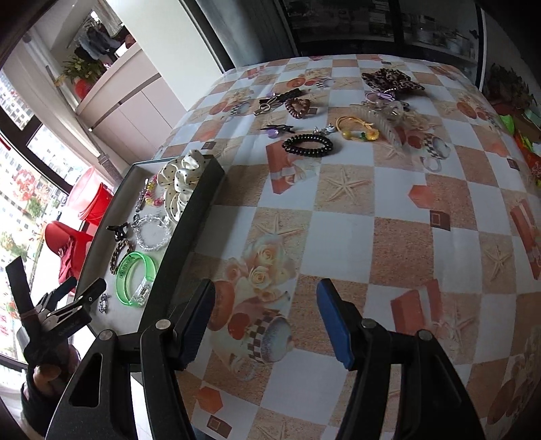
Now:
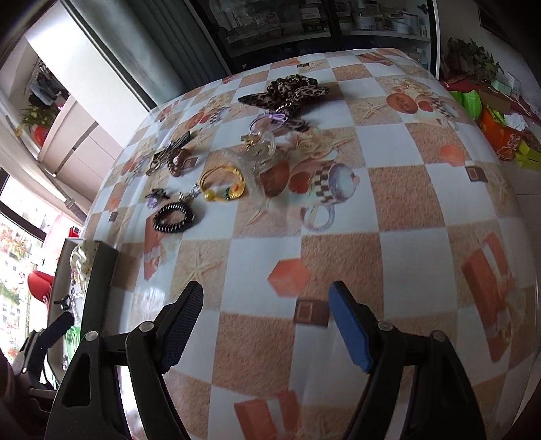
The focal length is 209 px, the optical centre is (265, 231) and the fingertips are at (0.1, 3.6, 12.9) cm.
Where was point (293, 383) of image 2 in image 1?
[435, 272]
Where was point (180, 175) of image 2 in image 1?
[302, 117]
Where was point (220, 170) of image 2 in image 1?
[350, 120]
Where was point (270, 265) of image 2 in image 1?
[408, 187]
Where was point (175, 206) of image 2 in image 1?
[310, 137]
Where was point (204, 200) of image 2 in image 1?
[340, 137]
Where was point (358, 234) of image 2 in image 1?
[456, 179]
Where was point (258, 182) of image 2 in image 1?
[394, 132]
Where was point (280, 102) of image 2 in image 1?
[388, 86]
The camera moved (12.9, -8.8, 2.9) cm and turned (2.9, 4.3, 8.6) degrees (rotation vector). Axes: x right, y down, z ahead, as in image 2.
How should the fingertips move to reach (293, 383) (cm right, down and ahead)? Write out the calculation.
Match in image 1: (435, 272)
Lens distortion: too large to triangulate
Estimated depth ~ 12.0 cm
Right of the camera ~ 2.0 cm
Down from the camera ~ 10.9 cm
From the fingertips = (right, down, depth) - fingertips = (2.0, 10.9, 12.0) - (0.1, 3.6, 12.9) = (1.9, 7.3, -0.9) cm
Is that point where the fingertips would close? no
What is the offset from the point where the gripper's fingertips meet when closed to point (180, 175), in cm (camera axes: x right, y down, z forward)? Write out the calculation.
Match in image 1: (302, 117)
Lens distortion: too large to triangulate
Estimated depth ~ 26.9 cm
Right of the camera ~ -11.9 cm
Down from the camera ~ -7.9 cm
From the fingertips = (right, down, depth) - fingertips = (-11.9, -7.9, 26.9) - (0.1, 3.6, 12.9) = (-12.0, -11.5, 14.0) cm
Is that point where the fingertips would close? no
